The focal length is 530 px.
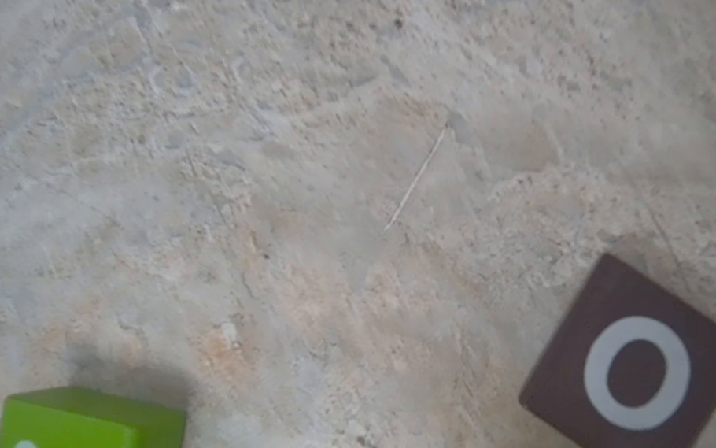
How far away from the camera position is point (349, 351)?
0.12m

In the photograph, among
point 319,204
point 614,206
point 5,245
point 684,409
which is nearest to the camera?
point 684,409

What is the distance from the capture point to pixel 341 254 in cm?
12.1

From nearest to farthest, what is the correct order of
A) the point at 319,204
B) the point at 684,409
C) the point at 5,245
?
the point at 684,409, the point at 319,204, the point at 5,245

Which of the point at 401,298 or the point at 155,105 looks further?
the point at 155,105

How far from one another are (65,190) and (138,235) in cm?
2.1

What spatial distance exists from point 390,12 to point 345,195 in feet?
0.13

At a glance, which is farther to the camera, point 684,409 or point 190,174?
point 190,174

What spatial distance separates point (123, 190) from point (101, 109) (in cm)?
1.8

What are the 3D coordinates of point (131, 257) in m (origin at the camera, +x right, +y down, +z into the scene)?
(-0.048, 0.008, 0.136)

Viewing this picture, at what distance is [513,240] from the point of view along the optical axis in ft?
0.35

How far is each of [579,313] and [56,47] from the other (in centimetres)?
13.2

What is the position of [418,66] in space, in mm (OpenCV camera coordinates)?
(14, -32, 120)

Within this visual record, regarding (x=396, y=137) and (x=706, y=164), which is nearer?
(x=706, y=164)

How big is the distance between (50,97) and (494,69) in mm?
102

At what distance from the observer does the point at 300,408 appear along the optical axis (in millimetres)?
120

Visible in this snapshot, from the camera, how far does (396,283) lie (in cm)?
11.6

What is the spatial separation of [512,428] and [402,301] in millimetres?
34

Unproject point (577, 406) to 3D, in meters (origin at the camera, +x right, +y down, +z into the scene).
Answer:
(0.039, 0.030, 0.085)

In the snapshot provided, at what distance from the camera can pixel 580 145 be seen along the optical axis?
106 mm

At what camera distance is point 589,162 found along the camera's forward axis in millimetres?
105

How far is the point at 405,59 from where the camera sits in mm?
121

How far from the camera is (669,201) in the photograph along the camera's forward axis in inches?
3.86
